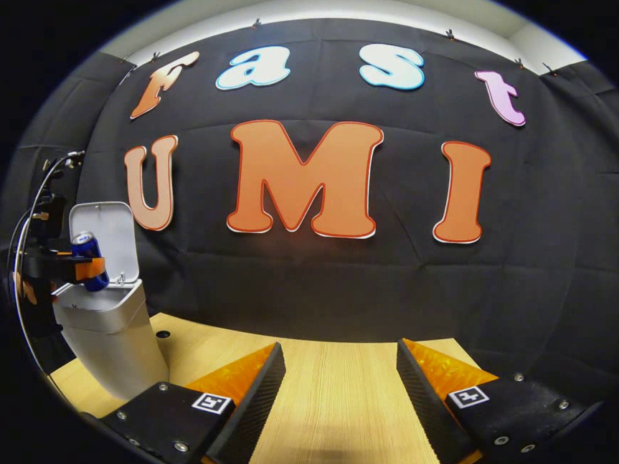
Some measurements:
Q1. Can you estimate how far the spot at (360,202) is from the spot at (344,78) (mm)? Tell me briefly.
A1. From the spot at (344,78) to the spot at (360,202) it is 373 mm.

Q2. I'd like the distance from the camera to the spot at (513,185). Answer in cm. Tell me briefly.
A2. The spot at (513,185) sits 43 cm from the camera.

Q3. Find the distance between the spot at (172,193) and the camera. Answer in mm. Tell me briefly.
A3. The distance between the lens and the spot at (172,193) is 533 mm.

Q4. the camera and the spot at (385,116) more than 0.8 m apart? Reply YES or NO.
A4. NO.

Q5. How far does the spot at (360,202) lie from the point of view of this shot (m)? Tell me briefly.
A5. The spot at (360,202) lies at roughly 0.48 m from the camera.

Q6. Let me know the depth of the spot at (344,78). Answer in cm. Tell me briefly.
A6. The spot at (344,78) has a depth from the camera of 46 cm.

